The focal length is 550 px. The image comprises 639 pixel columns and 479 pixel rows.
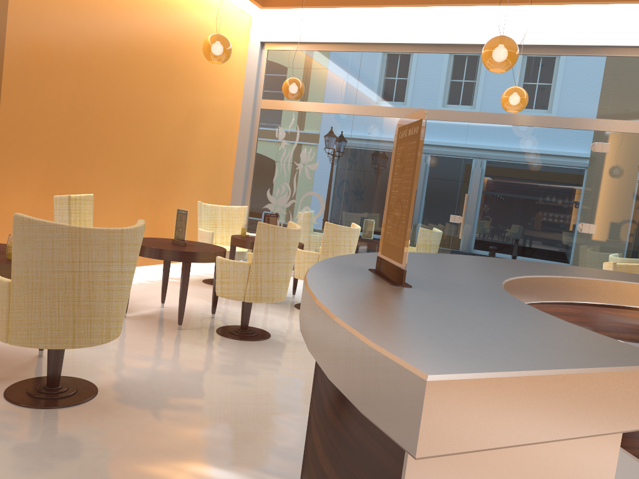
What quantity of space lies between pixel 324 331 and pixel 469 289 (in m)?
0.59

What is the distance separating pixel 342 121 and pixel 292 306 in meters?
3.13

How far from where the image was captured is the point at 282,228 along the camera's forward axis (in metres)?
4.47

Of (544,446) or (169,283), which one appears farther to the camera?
(169,283)

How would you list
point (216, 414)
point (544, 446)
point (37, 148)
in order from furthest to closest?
point (37, 148), point (216, 414), point (544, 446)

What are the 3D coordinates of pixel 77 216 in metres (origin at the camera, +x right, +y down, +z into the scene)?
(-2.30, -0.22, 5.26)

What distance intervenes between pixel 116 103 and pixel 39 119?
1.04 metres

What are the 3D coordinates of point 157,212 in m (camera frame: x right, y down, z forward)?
(-2.10, -0.34, 7.19)

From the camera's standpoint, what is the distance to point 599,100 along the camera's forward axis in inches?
266

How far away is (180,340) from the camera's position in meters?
4.40

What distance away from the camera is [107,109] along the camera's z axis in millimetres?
6157

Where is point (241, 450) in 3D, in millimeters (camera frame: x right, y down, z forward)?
(-380, 1034, 2709)

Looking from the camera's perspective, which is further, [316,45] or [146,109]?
[316,45]

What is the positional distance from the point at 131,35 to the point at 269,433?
5131 millimetres

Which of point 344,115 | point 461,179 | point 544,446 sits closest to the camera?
point 544,446

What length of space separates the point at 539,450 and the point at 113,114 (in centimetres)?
628

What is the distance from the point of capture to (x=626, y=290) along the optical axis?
2.21 meters

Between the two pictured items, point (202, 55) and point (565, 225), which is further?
point (202, 55)

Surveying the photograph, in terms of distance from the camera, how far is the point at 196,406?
3160 mm

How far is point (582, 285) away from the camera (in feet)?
7.01

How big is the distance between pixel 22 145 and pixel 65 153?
500 millimetres

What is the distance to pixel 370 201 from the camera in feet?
26.0

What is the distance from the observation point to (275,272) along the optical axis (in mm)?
4540
